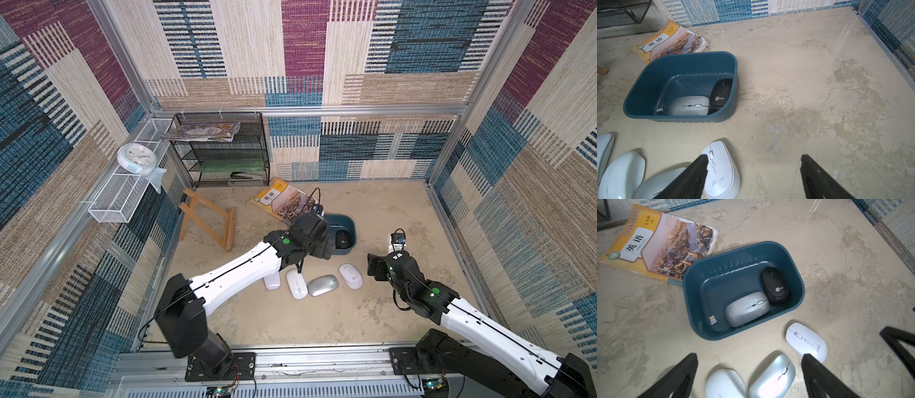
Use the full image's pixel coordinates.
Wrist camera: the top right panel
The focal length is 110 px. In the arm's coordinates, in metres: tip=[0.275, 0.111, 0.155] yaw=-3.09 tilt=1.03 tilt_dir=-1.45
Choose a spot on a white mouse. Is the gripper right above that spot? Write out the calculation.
White mouse: at (720, 172)
Spot straight below the gripper: (763, 169)
Gap right in the picture ≈ -0.072 m
Gap up in the picture ≈ -0.005 m
Picture right, in the arm's axes = (cos(yaw), sin(yaw)) = (cos(-3.09), sin(-3.09)) = (-0.999, -0.052)
Picture up, in the arm's axes = (-sin(yaw), cos(yaw)) = (0.052, -0.999)
Move = gap right × picture right + gap up × picture up = -0.072 × (-0.999, -0.052) + (-0.005) × (0.052, -0.999) = (0.072, 0.009) m
New position = tip + move = (0.275, 0.111) + (0.072, 0.009) = (0.347, 0.120) m
Distance to move = √(0.072² + 0.009²) = 0.073 m
Lined up (within 0.02 m)? 0.073 ≥ 0.02, so no
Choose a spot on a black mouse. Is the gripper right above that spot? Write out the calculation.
Black mouse: at (719, 94)
Spot straight below the gripper: (763, 169)
Gap right in the picture ≈ -0.094 m
Gap up in the picture ≈ 0.139 m
Picture right, in the arm's axes = (cos(yaw), sin(yaw)) = (cos(-3.09), sin(-3.09)) = (-0.999, -0.052)
Picture up, in the arm's axes = (-sin(yaw), cos(yaw)) = (0.052, -0.999)
Move = gap right × picture right + gap up × picture up = -0.094 × (-0.999, -0.052) + 0.139 × (0.052, -0.999) = (0.101, -0.134) m
New position = tip + move = (0.275, 0.111) + (0.101, -0.134) = (0.376, -0.023) m
Distance to move = √(0.101² + (-0.134)²) = 0.168 m
Lined up (within 0.02 m)? 0.168 ≥ 0.02, so no
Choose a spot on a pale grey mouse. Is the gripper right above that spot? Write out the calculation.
Pale grey mouse: at (689, 106)
Spot straight below the gripper: (763, 169)
Gap right in the picture ≈ -0.167 m
Gap up in the picture ≈ 0.118 m
Picture right, in the arm's axes = (cos(yaw), sin(yaw)) = (cos(-3.09), sin(-3.09)) = (-0.999, -0.052)
Picture up, in the arm's axes = (-sin(yaw), cos(yaw)) = (0.052, -0.999)
Move = gap right × picture right + gap up × picture up = -0.167 × (-0.999, -0.052) + 0.118 × (0.052, -0.999) = (0.173, -0.109) m
New position = tip + move = (0.275, 0.111) + (0.173, -0.109) = (0.448, 0.002) m
Distance to move = √(0.173² + (-0.109)²) = 0.204 m
Lined up (within 0.02 m)? 0.204 ≥ 0.02, so no
